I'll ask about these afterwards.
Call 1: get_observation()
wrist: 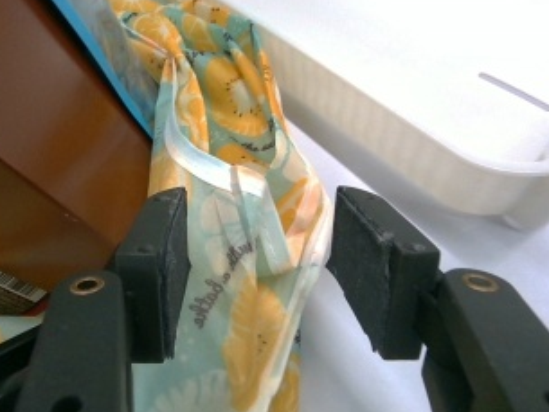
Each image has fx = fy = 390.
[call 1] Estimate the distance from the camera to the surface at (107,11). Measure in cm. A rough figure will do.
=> Roughly 13 cm
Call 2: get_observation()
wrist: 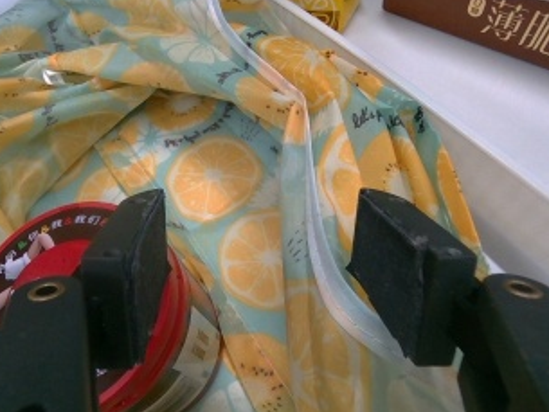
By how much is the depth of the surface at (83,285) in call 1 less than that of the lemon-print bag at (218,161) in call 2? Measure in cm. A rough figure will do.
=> 15 cm
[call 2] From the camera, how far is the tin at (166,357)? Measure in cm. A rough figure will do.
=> Roughly 11 cm
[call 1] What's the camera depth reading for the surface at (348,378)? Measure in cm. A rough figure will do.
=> Roughly 14 cm
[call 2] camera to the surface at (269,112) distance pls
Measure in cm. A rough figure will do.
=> Roughly 16 cm
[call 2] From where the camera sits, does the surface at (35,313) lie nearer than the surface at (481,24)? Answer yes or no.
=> Yes
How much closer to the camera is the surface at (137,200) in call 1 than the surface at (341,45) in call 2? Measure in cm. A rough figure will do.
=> 6 cm
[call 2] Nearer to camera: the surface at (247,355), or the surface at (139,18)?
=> The surface at (247,355)
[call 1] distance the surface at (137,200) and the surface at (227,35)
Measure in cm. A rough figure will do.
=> Roughly 10 cm
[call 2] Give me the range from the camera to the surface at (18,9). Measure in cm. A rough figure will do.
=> Roughly 21 cm
